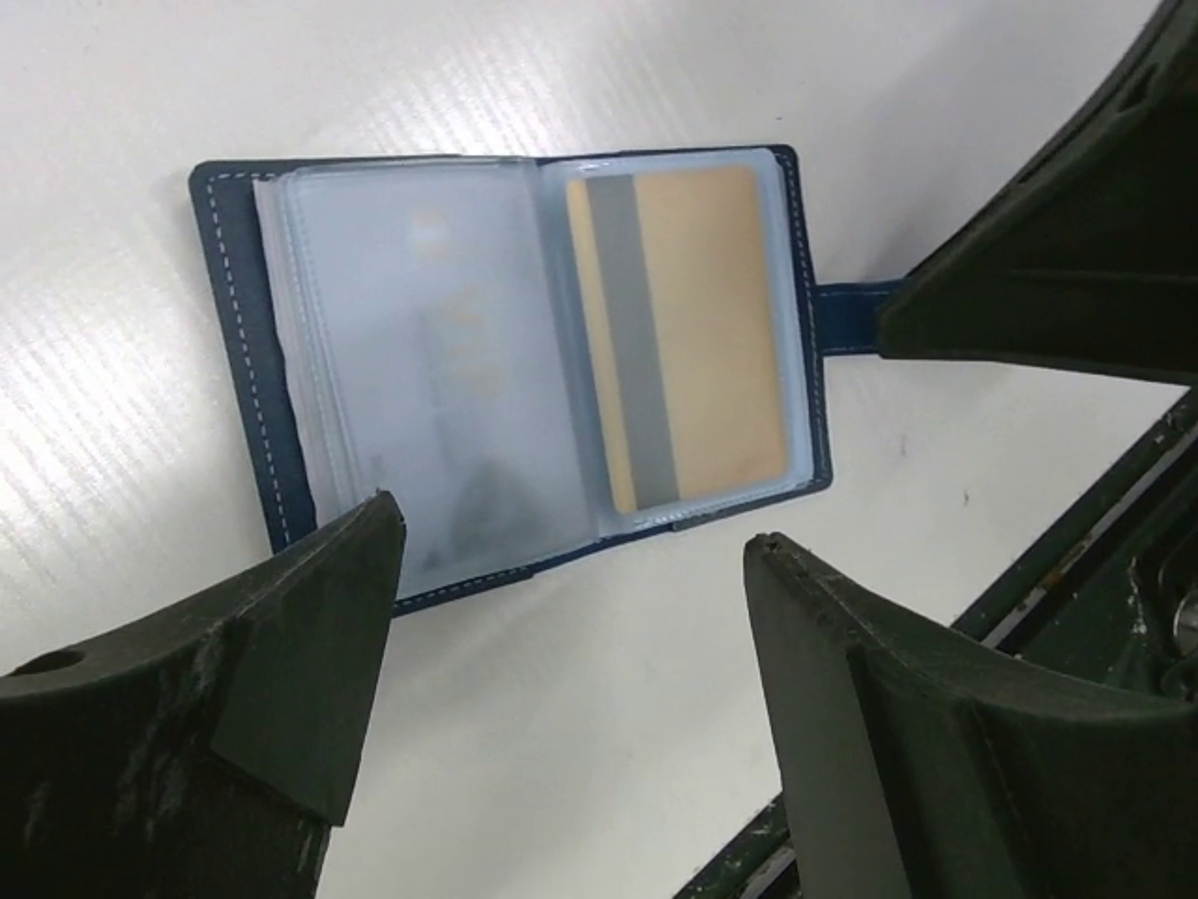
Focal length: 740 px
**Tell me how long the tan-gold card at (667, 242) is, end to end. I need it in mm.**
About 87 mm, I think.

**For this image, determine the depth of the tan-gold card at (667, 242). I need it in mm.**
The depth is 192 mm.

